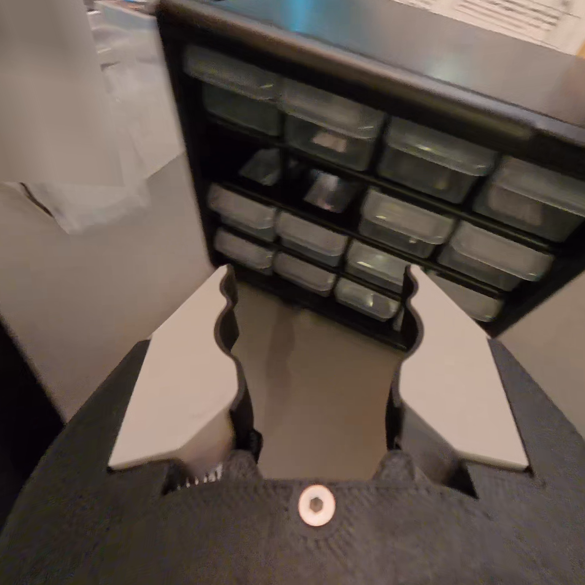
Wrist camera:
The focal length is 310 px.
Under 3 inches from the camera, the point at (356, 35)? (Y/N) N
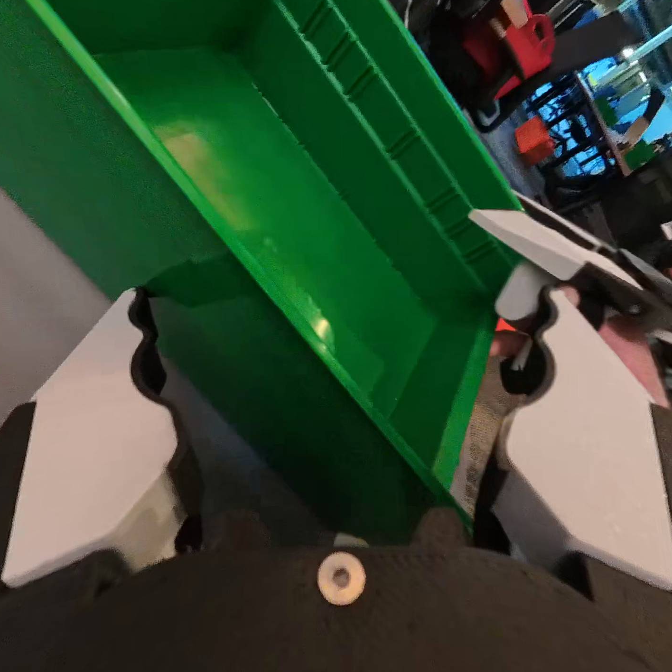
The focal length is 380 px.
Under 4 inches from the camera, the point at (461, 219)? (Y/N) N
